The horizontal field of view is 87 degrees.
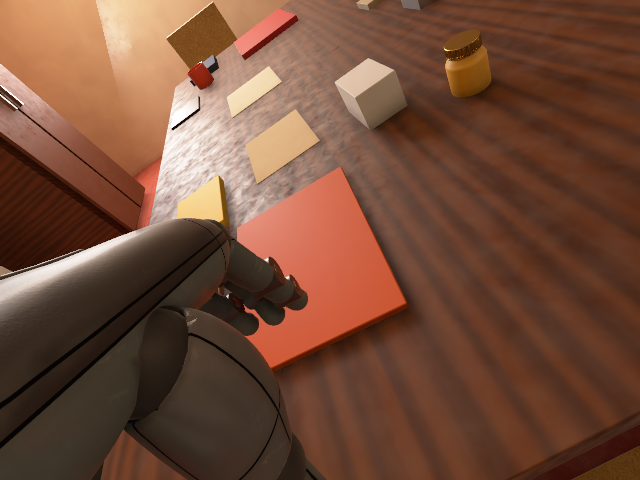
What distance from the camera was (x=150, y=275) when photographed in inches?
3.40

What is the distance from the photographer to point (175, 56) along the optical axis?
3702 millimetres

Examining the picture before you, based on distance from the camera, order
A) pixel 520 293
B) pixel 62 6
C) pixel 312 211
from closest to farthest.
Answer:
1. pixel 520 293
2. pixel 312 211
3. pixel 62 6

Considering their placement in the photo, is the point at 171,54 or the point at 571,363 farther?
the point at 171,54

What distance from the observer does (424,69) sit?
746mm

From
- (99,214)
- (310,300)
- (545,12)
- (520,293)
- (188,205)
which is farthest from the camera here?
(99,214)

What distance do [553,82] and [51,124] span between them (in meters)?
3.58

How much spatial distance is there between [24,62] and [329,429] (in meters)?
4.69

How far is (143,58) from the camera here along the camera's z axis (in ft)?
11.91

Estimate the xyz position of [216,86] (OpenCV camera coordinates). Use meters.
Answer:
(-0.508, -0.754, 1.645)

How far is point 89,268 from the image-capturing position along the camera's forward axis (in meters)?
0.08

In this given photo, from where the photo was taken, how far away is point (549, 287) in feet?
1.13

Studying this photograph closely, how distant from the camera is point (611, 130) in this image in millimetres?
421

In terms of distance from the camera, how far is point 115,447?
1.652 ft

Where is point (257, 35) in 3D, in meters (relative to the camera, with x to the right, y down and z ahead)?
(-0.333, -1.091, 1.787)

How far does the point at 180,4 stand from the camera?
3.45 m

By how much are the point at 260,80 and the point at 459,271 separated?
3.932ft

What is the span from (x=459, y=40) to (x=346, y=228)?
0.37 metres

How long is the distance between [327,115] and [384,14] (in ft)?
1.74

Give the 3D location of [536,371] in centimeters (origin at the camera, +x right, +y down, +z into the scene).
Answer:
(19.8, 12.0, 30.6)

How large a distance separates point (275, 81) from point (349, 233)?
91.6cm

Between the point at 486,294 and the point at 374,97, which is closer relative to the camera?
the point at 486,294

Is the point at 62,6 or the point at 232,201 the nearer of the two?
the point at 232,201
